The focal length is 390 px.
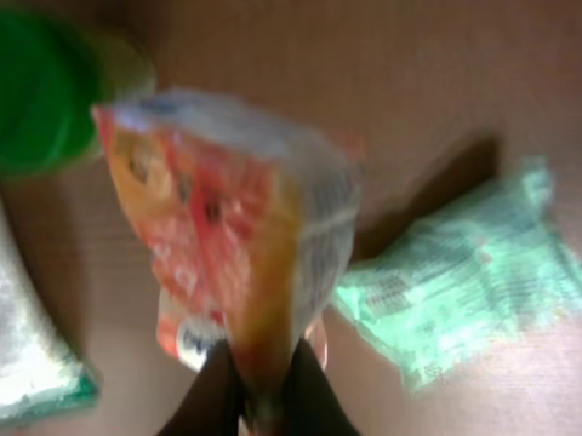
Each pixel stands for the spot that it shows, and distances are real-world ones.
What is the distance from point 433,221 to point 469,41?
9.6cm

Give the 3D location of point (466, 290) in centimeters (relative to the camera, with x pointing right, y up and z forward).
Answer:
(10.2, -4.2, 24.0)

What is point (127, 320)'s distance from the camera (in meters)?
0.289

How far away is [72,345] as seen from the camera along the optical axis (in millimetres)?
304

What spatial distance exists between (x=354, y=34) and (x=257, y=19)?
0.172ft

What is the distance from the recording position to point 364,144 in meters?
0.227

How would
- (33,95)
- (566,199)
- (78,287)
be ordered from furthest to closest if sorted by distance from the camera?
(78,287), (566,199), (33,95)

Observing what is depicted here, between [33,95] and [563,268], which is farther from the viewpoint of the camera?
[563,268]

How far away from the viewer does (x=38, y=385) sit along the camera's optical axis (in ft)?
0.939

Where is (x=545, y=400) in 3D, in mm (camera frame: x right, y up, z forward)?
(165, -119, 271)

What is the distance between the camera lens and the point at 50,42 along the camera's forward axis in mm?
145

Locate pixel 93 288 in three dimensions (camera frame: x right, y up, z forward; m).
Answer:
(-0.148, -0.053, 0.283)

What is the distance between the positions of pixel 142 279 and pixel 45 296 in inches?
3.47

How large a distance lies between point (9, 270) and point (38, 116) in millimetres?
149

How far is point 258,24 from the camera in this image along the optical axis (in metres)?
0.212

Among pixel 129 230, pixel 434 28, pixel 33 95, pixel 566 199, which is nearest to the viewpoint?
pixel 33 95

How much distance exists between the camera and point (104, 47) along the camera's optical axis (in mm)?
178

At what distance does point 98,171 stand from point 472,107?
0.228 meters

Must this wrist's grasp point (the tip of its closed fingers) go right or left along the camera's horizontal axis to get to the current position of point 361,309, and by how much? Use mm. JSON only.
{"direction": "right", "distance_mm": 53}

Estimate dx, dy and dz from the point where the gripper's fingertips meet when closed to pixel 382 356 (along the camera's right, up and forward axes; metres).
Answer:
(0.070, -0.060, 0.179)

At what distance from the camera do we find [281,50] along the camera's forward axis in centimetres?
21.5

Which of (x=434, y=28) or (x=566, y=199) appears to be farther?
(x=566, y=199)

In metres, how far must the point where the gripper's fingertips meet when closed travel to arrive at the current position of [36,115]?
0.135

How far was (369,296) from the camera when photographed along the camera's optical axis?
0.809 feet

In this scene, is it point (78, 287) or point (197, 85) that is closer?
point (197, 85)

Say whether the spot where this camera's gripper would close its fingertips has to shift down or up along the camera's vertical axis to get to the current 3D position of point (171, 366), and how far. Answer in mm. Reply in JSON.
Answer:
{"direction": "down", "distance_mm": 81}

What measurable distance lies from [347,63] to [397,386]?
0.216m
